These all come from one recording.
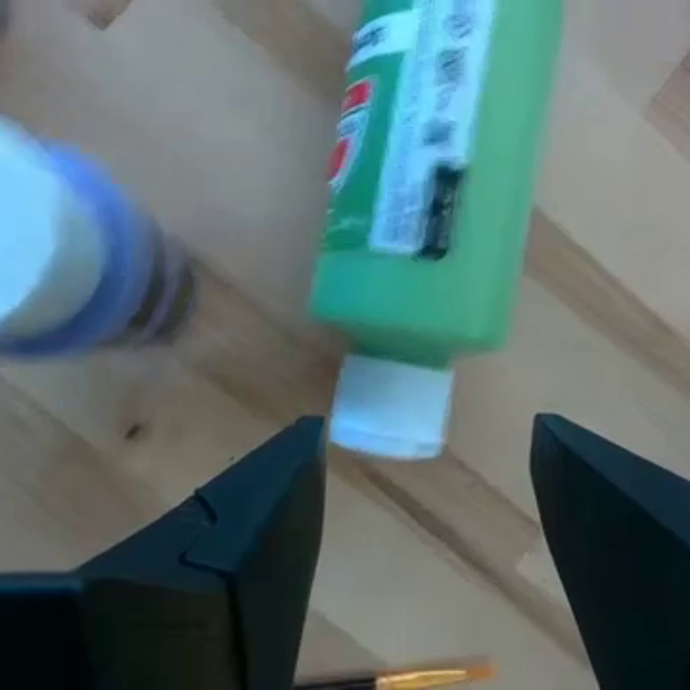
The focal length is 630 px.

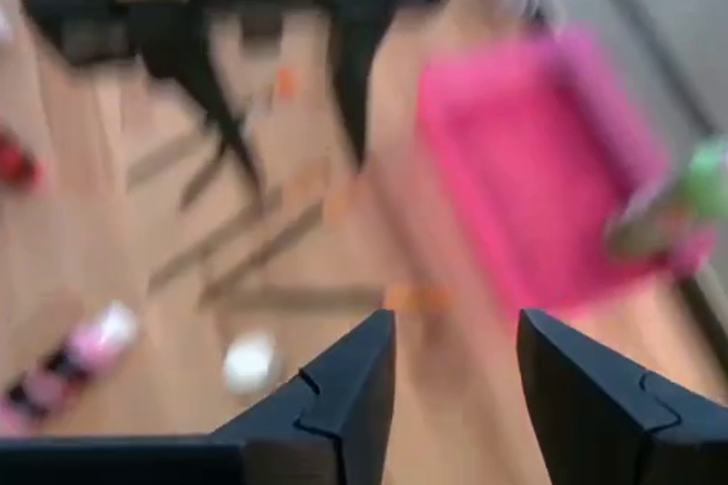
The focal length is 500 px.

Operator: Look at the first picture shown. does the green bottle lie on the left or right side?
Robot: right
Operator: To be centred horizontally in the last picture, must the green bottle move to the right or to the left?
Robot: left
